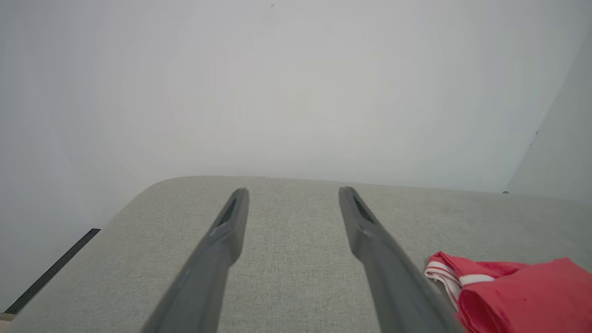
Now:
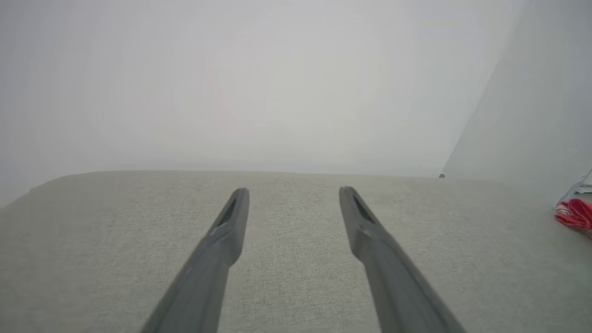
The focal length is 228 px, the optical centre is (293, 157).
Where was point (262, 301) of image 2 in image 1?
[342, 277]
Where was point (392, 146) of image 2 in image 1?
[450, 160]
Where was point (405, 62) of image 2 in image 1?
[465, 79]
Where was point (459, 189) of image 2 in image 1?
[524, 204]
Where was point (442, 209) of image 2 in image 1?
[504, 221]
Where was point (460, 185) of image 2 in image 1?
[525, 200]
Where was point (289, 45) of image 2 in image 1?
[352, 69]
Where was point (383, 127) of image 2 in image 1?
[441, 142]
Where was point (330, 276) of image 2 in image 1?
hidden
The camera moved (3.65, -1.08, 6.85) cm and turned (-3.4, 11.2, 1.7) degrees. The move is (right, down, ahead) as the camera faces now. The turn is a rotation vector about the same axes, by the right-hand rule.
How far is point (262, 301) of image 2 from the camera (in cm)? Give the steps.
Match in image 1: (342, 277)
Lens distortion: small
Without the rotation = (342, 277) rotated by (3.4, -11.2, -1.7) degrees = (299, 257)
Shift in y = 257 − 301 = -44 px
Pixels from centre = 257 − 157 = 100 px
Depth = (focal length × move down − pixels from centre × move ahead) ÷ shift = (228 × (-1.08) − 100 × 6.85) ÷ (-44) = (-246.24 − 685) ÷ (-44) = -931.24 ÷ (-44) = 21.2 cm
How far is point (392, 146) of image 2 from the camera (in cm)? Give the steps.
Match in image 1: (450, 160)
Lens distortion: small
Without the rotation = (450, 160) rotated by (3.4, -11.2, -1.7) degrees = (391, 143)
Shift in y = 143 − 146 = -3 px, too small to triangulate
Depth ≈ 67.5 cm
